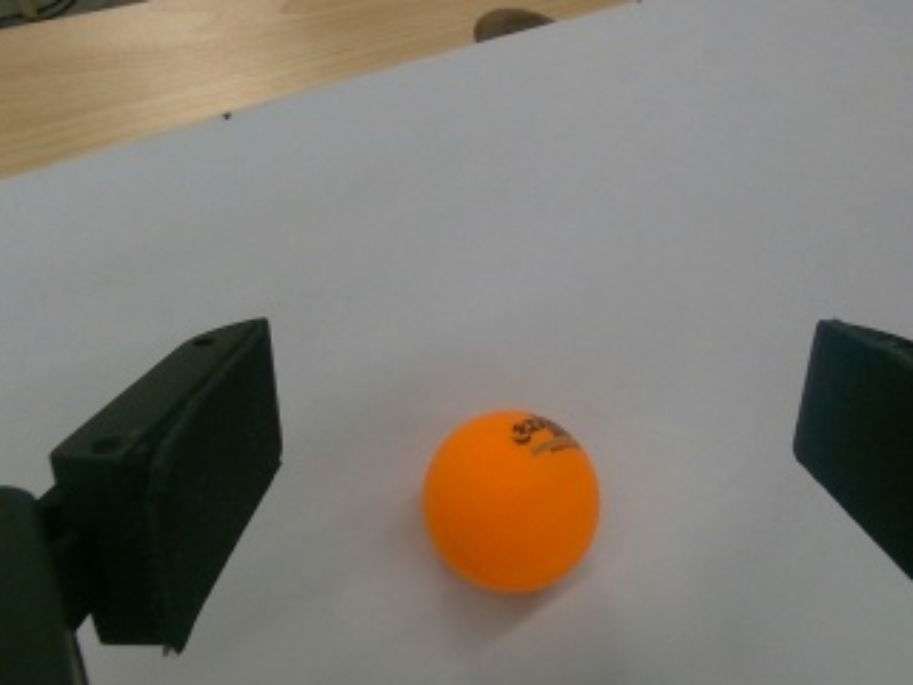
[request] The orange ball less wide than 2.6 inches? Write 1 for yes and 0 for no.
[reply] 1
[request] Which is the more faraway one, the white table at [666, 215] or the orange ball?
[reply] white table
